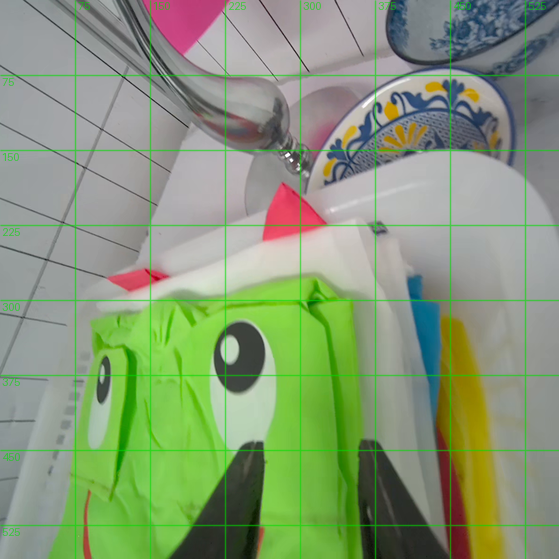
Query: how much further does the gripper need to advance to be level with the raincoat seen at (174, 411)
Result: 5.4 centimetres
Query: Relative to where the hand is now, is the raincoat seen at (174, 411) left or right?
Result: Left
